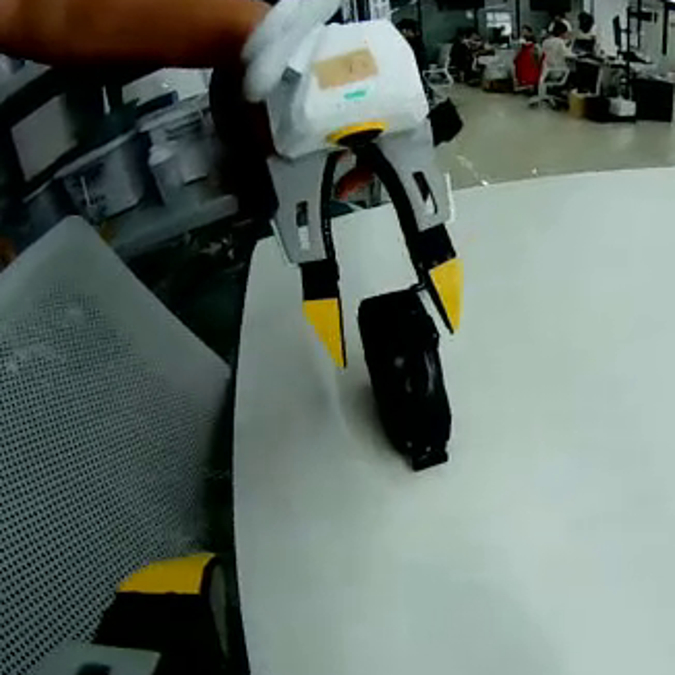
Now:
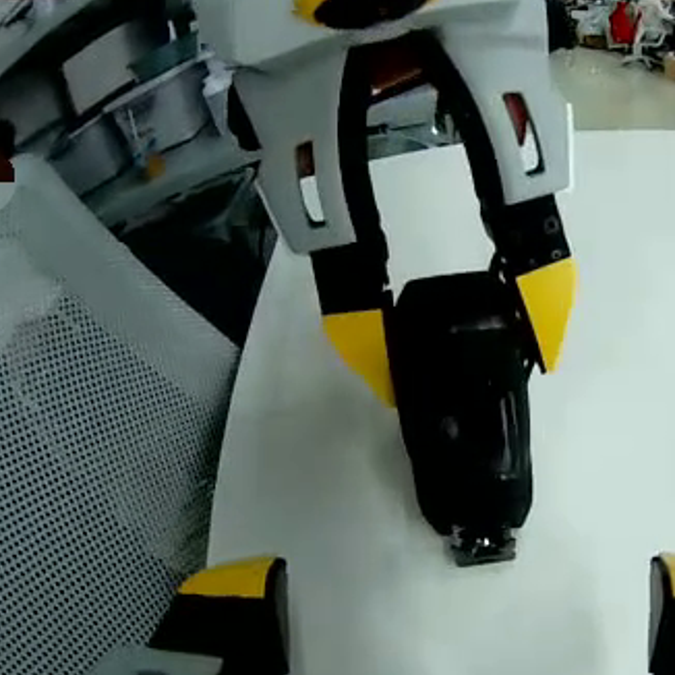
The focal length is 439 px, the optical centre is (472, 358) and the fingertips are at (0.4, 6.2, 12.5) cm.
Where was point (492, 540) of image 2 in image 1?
[432, 447]
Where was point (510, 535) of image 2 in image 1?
[445, 445]
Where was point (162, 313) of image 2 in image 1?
[171, 340]
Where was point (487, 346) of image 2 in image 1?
[415, 324]
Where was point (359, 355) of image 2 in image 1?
[324, 329]
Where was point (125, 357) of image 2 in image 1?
[145, 377]
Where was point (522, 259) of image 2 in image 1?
[431, 262]
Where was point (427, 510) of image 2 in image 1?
[391, 432]
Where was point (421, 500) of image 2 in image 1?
[385, 429]
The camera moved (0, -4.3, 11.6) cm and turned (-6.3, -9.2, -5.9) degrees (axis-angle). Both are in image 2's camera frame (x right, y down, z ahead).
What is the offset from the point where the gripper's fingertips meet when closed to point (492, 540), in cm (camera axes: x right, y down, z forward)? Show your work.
In image 1: (432, 447)
Lens distortion: small
With the camera's turn undone = (432, 447) rotated by (6.3, 9.2, 5.9) degrees = (496, 397)
Disparity in y = 397 - 540 = -143 px
Pixels from centre = 397 - 358 = 39 px
Depth = (focal length * move down - pixels from centre * move ahead) / disparity = (439 * (-4.3) - 39 * 11.6) / (-143) = (-1887.7 - 452.4) / (-143) = -2340.1 / (-143) = 16.4 cm
Right of the camera: about 0.8 cm
Down from the camera: about 7.2 cm
From the fingertips = (right, down, depth) - fingertips = (0.8, 7.2, 16.4) - (0.4, 6.2, 12.5) = (0.4, 1.0, 3.9) cm
If I closed now, would that point be between the fingertips? no
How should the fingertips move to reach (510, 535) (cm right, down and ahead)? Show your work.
In image 1: (445, 445)
Lens distortion: small
With the camera's turn undone = (445, 445) rotated by (6.3, 9.2, 5.9) degrees = (509, 396)
Disparity in y = 396 - 535 = -139 px
Pixels from centre = 396 - 358 = 38 px
Depth = (focal length * move down - pixels from centre * move ahead) / disparity = (439 * (-4.3) - 38 * 11.6) / (-139) = (-1887.7 - 440.8) / (-139) = -2328.5 / (-139) = 16.8 cm
Right of the camera: about 1.5 cm
Down from the camera: about 7.2 cm
From the fingertips = (right, down, depth) - fingertips = (1.5, 7.2, 16.8) - (0.4, 6.2, 12.5) = (1.1, 1.0, 4.3) cm
If I closed now, would that point be between the fingertips? no
